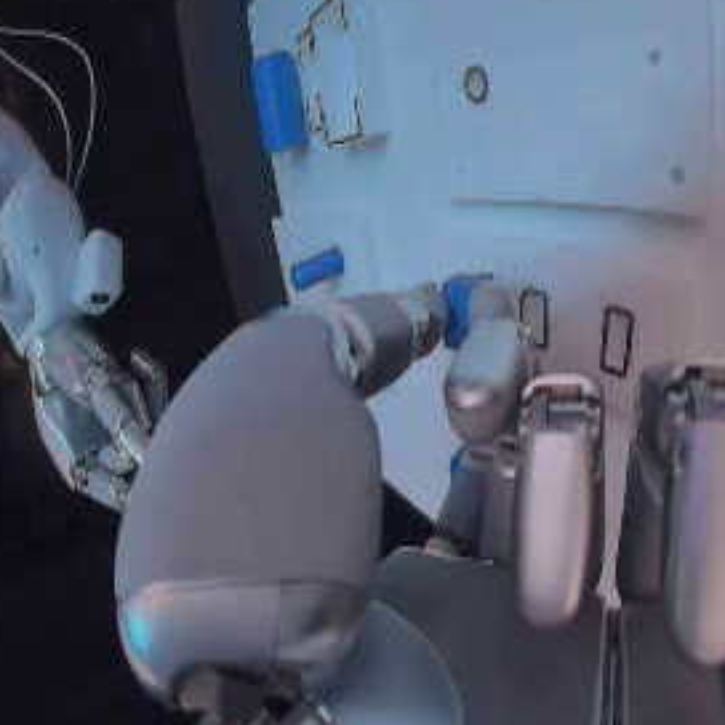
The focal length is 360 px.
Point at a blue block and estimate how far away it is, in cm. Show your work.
Location: (281, 115)
Edges: (273, 55), (285, 150)
Span in pixels = √((285 - 273)² + (150 - 55)²) = 96 px
True span ≈ 5.5 cm
Depth = focal length · true span / span in pixels = 360 · 5.5 / 96 = 20.6 cm
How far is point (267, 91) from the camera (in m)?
0.21
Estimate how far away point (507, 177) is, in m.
0.14
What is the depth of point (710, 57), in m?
0.07
